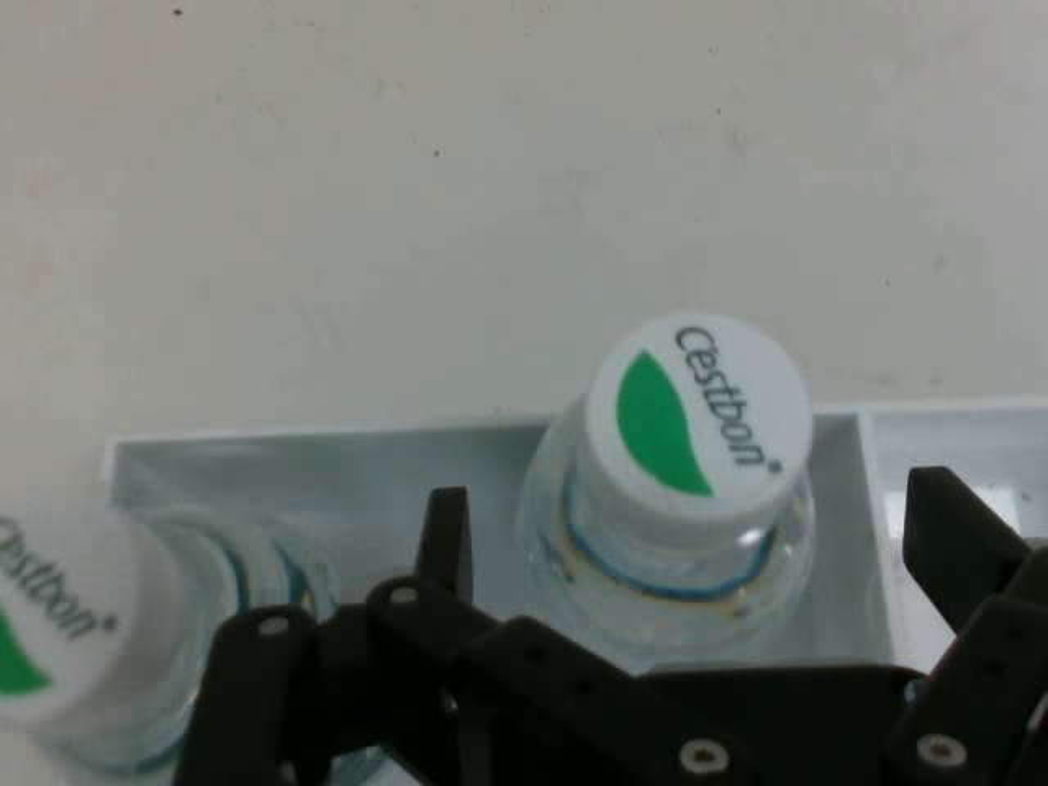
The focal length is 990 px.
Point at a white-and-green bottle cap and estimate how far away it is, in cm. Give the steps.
Location: (696, 421)
Opposite edges: (695, 313), (695, 546)
Apparent span = 546 − 313 = 233 px
Actual span ≈ 3.4 cm
Depth = focal length × actual span / apparent span = 990 × 3.4 / 233 = 14.4 cm
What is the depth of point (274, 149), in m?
0.397
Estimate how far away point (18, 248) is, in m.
0.385
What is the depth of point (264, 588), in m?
0.177
